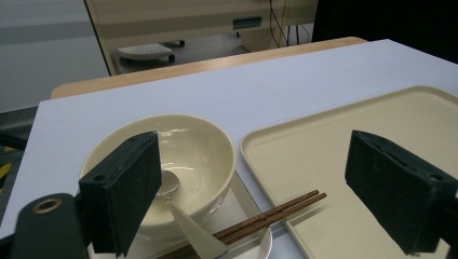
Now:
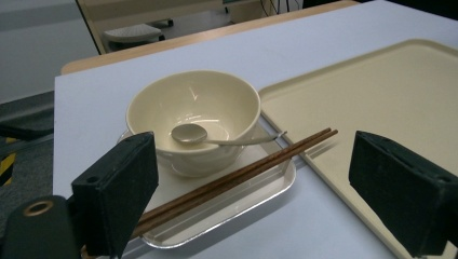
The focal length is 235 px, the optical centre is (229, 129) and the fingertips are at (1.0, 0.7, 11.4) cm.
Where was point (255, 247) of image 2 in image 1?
out of view
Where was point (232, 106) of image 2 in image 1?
[209, 156]
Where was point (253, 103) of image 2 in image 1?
[229, 157]
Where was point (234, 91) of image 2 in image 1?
[212, 140]
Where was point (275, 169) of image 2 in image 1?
[251, 237]
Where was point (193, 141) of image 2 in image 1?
[163, 196]
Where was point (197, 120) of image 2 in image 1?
[171, 167]
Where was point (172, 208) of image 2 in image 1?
out of view
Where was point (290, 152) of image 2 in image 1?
[267, 219]
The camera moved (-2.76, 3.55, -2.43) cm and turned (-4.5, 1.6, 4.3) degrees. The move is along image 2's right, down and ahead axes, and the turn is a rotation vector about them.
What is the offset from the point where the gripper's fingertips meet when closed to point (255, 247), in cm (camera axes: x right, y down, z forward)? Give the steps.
In image 1: out of view, so can't triangulate
Depth by eye ≈ 18.7 cm
Right of the camera = (x − centre x) × depth / focal length = (255 − 229) × 18.7 / 235 = 2.1 cm
Down from the camera = (y − centre y) × depth / focal length = (247 − 129) × 18.7 / 235 = 9.4 cm
Offset = (right, down, depth) − fingertips = (2.1, 9.4, 18.7) − (1.0, 0.7, 11.4) = (1.1, 8.7, 7.3) cm
Would the fingertips close on that exact spot? no
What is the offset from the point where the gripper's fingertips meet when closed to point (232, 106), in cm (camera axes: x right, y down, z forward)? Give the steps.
In image 1: (209, 156)
Lens distortion: small
With the camera's turn undone = (209, 156) rotated by (4.5, -1.6, -4.3) degrees = (204, 139)
Parallax in y = 139 − 106 = 33 px
Pixels from centre = 139 − 129 = 10 px
Depth = (focal length × move down − pixels from centre × move ahead) / parallax = (235 × 3.55 − 10 × (-2.43)) / 33 = (834.25 − (-24.3)) / 33 = 858.55 / 33 = 26.0 cm
Right of the camera = (x − centre x) × depth / focal length = (232 − 229) × 26.0 / 235 = 0.3 cm
Down from the camera = (y − centre y) × depth / focal length = (106 − 129) × 26.0 / 235 = -2.5 cm
Offset = (right, down, depth) − fingertips = (0.3, -2.5, 26.0) − (1.0, 0.7, 11.4) = (-0.7, -3.2, 14.6) cm
Would the fingertips close on that exact spot? no
